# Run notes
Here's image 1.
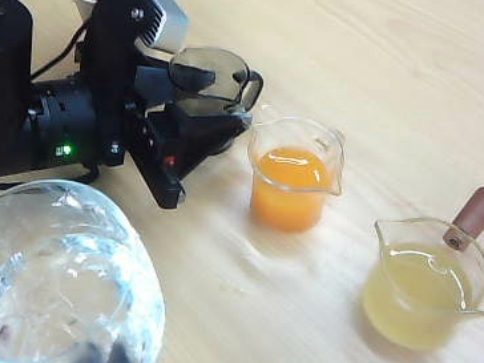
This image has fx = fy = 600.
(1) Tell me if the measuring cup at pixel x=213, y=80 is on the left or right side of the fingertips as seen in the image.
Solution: right
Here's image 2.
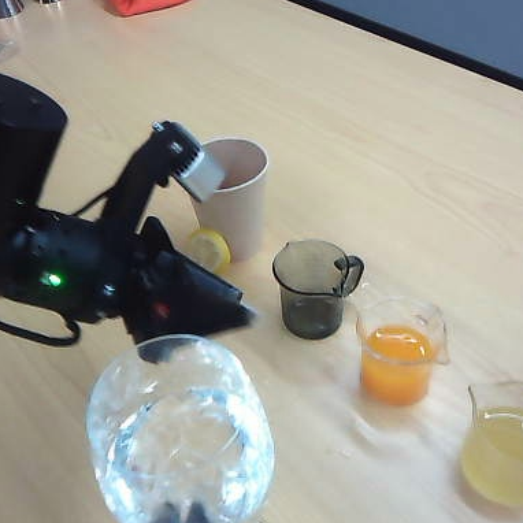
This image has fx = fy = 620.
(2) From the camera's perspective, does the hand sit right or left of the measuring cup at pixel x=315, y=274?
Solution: left
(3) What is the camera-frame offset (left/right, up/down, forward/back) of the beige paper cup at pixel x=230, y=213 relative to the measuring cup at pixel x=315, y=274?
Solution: left 6.6 cm, up 5.1 cm and forward 3.3 cm
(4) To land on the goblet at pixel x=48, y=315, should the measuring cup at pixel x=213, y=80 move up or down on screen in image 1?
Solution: down
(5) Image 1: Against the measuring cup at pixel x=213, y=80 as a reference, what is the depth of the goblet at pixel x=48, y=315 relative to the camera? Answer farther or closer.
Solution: closer
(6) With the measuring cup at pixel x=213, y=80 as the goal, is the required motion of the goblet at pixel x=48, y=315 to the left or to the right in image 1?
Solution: right
